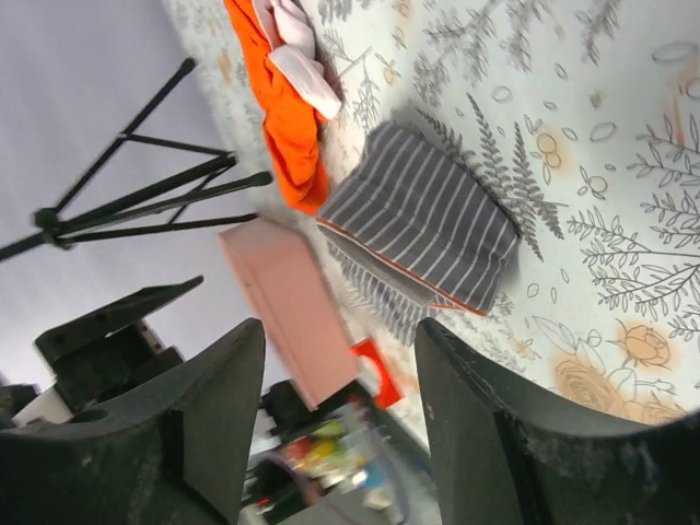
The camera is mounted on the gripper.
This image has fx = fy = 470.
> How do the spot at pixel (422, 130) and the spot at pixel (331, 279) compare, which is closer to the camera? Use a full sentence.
Between the spot at pixel (331, 279) and the spot at pixel (422, 130), the nearer to the camera turns out to be the spot at pixel (422, 130).
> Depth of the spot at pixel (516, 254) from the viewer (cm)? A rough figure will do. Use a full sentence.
Seen from the camera, the spot at pixel (516, 254) lies at a depth of 22 centimeters.
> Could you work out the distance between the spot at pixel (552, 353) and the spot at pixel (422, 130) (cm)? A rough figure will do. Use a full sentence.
distance from the spot at pixel (552, 353) to the spot at pixel (422, 130) is roughly 13 centimeters
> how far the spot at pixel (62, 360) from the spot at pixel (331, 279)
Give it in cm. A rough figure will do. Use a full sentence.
The distance of the spot at pixel (62, 360) from the spot at pixel (331, 279) is about 31 centimeters.
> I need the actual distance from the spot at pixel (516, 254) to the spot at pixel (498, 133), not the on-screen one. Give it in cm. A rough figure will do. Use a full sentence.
The real-world distance between the spot at pixel (516, 254) and the spot at pixel (498, 133) is approximately 6 centimeters.
